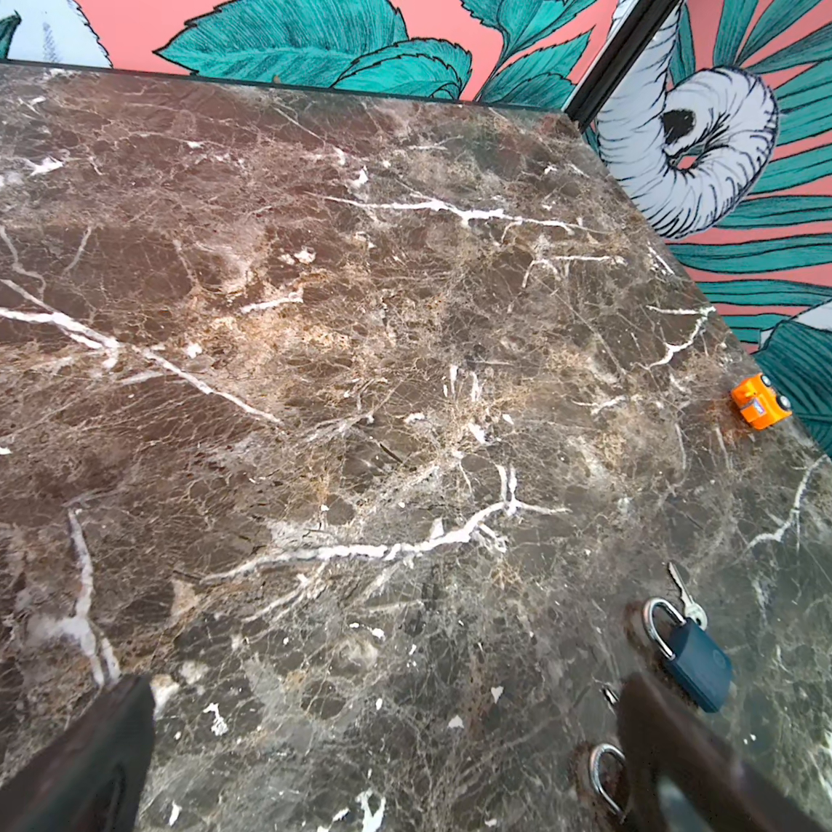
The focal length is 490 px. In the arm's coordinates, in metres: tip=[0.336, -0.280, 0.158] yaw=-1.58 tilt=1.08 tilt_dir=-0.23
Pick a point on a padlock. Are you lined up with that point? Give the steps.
Padlock: pixel (697, 665)
Where the gripper would land if it went straight down: (247, 734)
Offset right in the picture ≈ 0.258 m
Offset up in the picture ≈ 0.034 m
Picture right, in the arm's axes = (cos(yaw), sin(yaw)) = (cos(-1.58), sin(-1.58)) = (-0.009, -1.000)
Picture up, in the arm's axes = (-sin(yaw), cos(yaw)) = (1.000, -0.009)
Move = offset right × picture right + offset up × picture up = 0.258 × (-0.009, -1.000) + 0.034 × (1.000, -0.009) = (0.032, -0.258) m
Goal = tip + move = (0.336, -0.280) + (0.032, -0.258) = (0.368, -0.538) m
Distance to move = √(0.032² + (-0.258)²) = 0.260 m
Lined up (within 0.02 m)? 0.260 ≥ 0.02, so no
